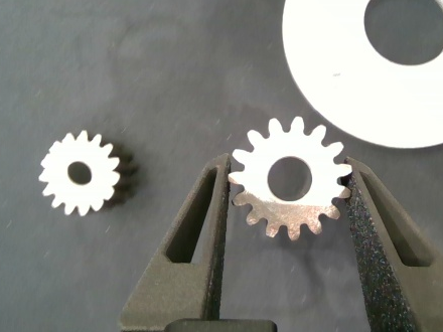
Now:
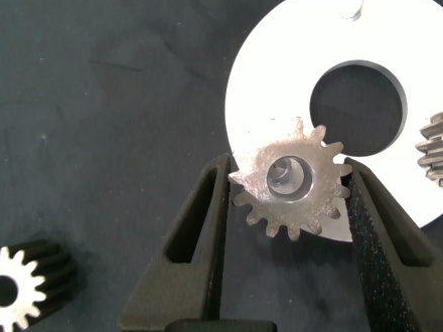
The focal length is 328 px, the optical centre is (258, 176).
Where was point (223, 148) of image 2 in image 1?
[278, 60]
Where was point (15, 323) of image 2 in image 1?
[90, 206]
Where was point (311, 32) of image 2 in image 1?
out of view
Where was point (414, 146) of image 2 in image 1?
out of view
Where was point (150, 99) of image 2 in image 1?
[212, 12]
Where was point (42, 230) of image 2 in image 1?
[108, 131]
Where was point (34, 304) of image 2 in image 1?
[108, 186]
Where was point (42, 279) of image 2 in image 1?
[116, 163]
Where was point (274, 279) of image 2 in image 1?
hidden
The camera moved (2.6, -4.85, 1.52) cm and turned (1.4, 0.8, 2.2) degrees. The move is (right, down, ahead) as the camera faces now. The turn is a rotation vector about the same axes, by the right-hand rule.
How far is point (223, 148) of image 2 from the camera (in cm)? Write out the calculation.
In image 1: (278, 60)
Lens distortion: small
With the camera's turn undone = (278, 60) rotated by (-1.4, -0.8, -2.2) degrees = (269, 68)
Disparity in y = 68 - 148 = -80 px
Pixels from centre = 68 - 176 = -108 px
Depth = (focal length * move down - pixels from centre * move ahead) / disparity = (328 * (-4.85) - (-108) * 1.52) / (-80) = (-1590.8 - (-164.16)) / (-80) = -1426.64 / (-80) = 17.8 cm
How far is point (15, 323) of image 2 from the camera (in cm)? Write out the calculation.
In image 1: (90, 206)
Lens distortion: small
With the camera's turn undone = (90, 206) rotated by (-1.4, -0.8, -2.2) degrees = (85, 221)
Disparity in y = 221 - 323 = -102 px
Pixels from centre = 221 - 176 = 45 px
Depth = (focal length * move down - pixels from centre * move ahead) / disparity = (328 * (-4.85) - 45 * 1.52) / (-102) = (-1590.8 - 68.4) / (-102) = -1659.2 / (-102) = 16.3 cm
